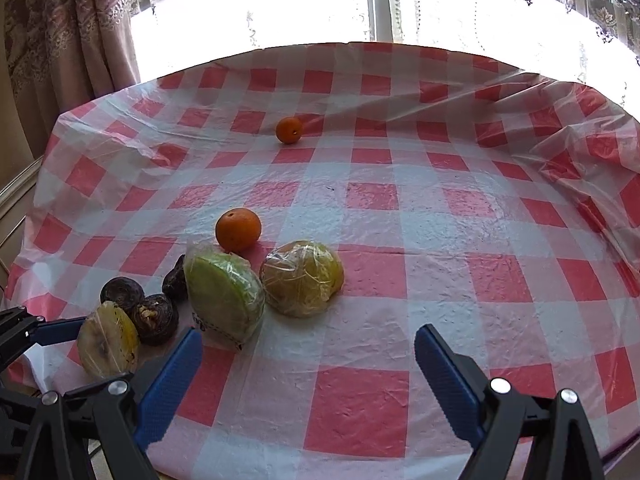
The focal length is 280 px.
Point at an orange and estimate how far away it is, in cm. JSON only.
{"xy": [239, 226], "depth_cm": 23.1}
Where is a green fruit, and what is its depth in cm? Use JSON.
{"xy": [226, 295], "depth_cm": 15.6}
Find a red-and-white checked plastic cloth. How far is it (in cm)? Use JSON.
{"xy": [480, 196], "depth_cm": 28.1}
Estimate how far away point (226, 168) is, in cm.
39.0
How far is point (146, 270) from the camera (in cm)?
24.4
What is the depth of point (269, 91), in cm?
48.3
